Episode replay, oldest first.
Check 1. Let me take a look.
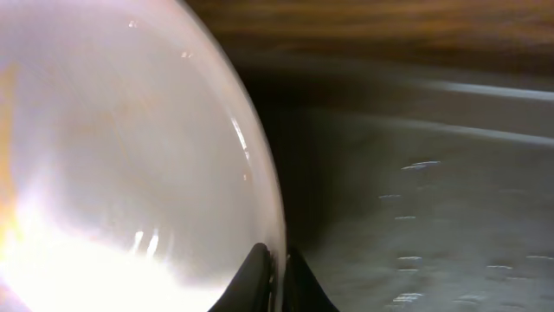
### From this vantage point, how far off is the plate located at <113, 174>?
Looks like 11.9 cm.

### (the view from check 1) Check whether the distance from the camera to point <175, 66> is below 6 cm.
no

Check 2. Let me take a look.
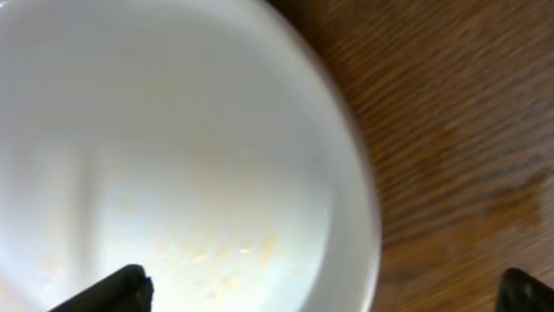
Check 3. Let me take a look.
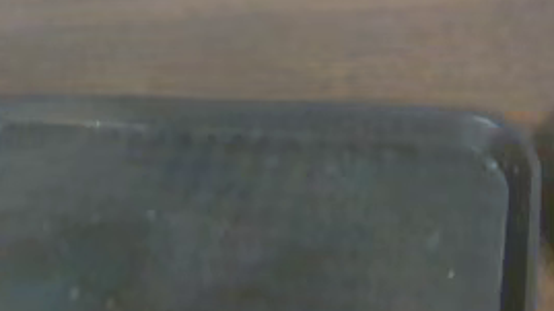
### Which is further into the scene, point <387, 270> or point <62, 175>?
Probably point <62, 175>.

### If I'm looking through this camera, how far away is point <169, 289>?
Looks like 36.2 cm.

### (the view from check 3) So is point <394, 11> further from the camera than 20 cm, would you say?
yes

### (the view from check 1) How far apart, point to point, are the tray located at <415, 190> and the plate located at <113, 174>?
Just about 12.0 cm.

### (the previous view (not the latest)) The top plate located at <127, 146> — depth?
The camera is 17.8 cm from the top plate located at <127, 146>.

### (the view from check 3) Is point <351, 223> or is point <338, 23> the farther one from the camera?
Point <338, 23>, I'd say.

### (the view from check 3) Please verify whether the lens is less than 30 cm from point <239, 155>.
no

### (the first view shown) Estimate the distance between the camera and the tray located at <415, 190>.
The tray located at <415, 190> sits about 9.9 cm away.

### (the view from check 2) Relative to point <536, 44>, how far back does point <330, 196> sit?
Just about 3.1 cm.

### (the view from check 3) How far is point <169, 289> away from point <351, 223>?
Close to 10.6 cm.

